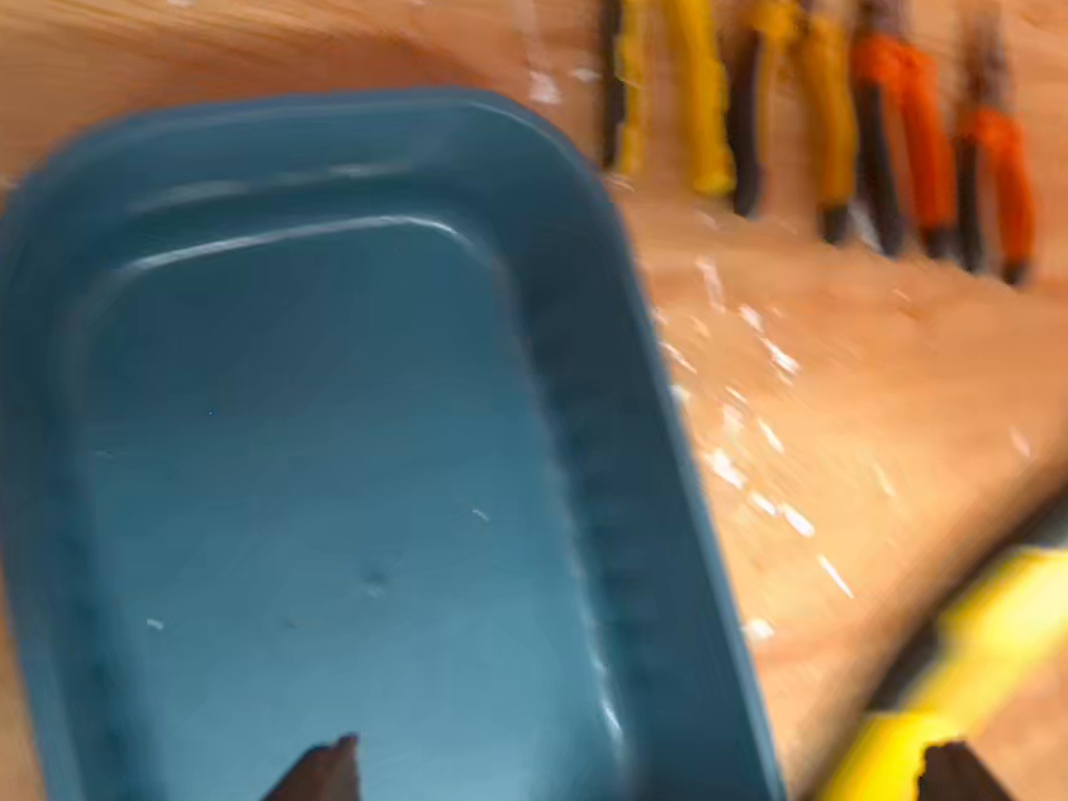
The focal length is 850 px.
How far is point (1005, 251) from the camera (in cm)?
44.7
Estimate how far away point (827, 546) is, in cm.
35.3
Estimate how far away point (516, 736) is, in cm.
26.7
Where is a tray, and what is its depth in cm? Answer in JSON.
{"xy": [347, 506], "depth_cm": 25.7}
